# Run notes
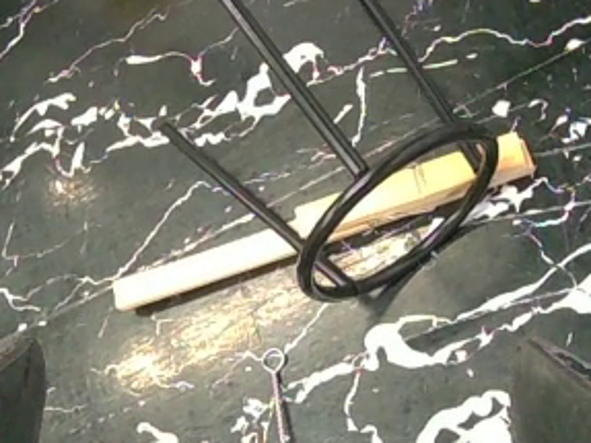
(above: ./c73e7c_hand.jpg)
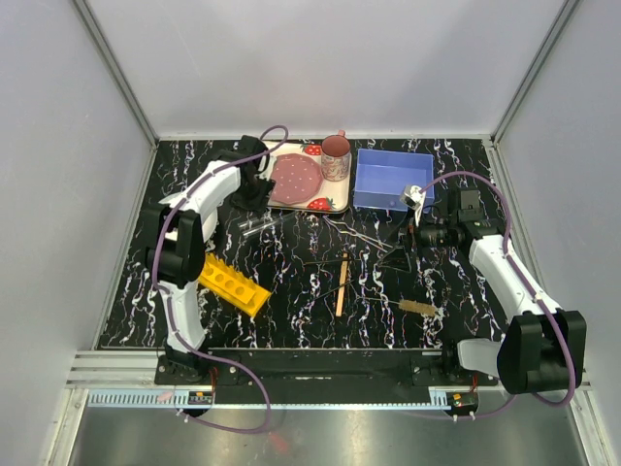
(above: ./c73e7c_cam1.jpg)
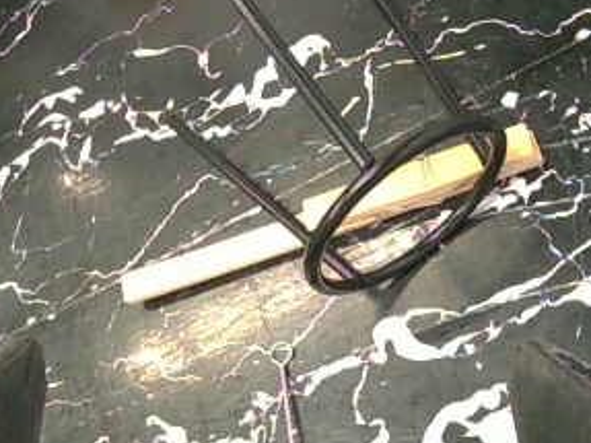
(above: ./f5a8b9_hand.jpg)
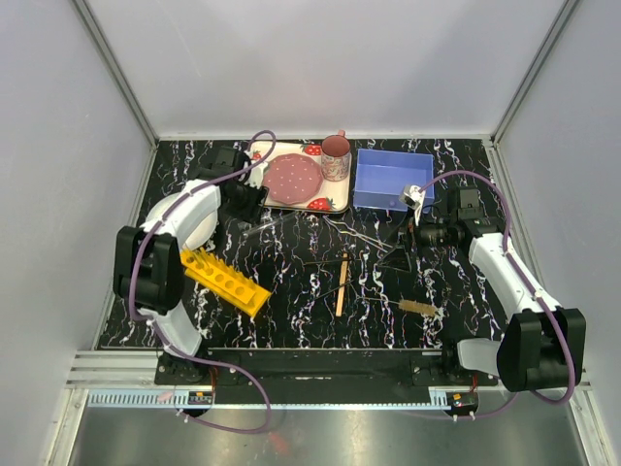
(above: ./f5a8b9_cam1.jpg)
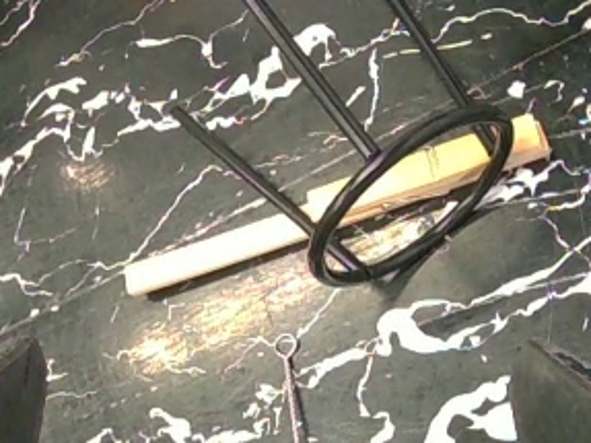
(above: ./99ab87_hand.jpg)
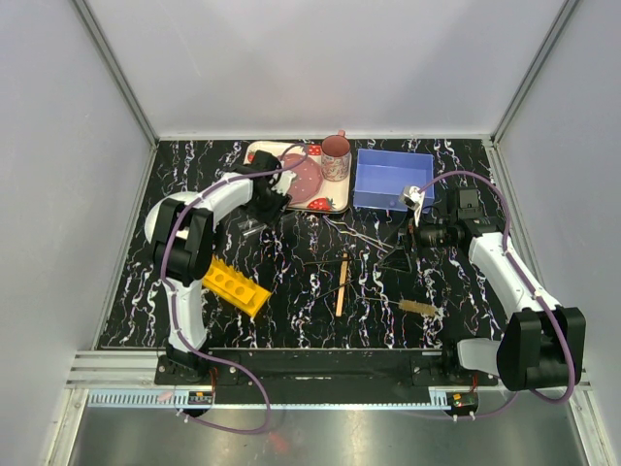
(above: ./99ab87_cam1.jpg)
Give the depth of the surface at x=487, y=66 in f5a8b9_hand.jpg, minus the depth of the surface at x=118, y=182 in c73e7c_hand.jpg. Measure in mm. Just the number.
-49
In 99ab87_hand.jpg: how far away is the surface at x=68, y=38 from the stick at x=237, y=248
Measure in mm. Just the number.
156
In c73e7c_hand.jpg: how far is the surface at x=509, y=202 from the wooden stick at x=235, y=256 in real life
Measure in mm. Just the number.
109
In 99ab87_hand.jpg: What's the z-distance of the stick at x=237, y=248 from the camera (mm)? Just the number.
326
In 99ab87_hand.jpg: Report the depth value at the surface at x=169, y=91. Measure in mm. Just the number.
371
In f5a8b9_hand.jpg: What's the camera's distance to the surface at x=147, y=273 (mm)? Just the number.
338
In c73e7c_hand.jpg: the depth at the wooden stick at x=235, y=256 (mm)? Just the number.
327
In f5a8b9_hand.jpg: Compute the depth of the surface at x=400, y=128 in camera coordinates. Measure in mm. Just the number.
327
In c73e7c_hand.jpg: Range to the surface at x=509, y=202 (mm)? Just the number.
304
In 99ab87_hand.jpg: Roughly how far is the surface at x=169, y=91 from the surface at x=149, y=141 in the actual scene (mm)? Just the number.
25
